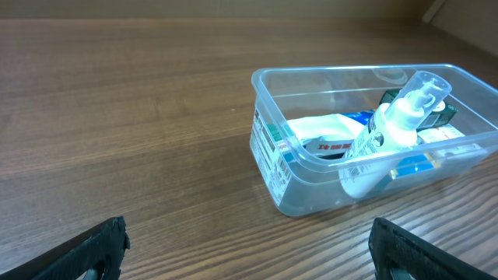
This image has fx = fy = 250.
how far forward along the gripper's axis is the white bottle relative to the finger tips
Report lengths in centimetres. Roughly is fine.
13
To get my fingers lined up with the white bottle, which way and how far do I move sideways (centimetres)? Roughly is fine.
right: 12
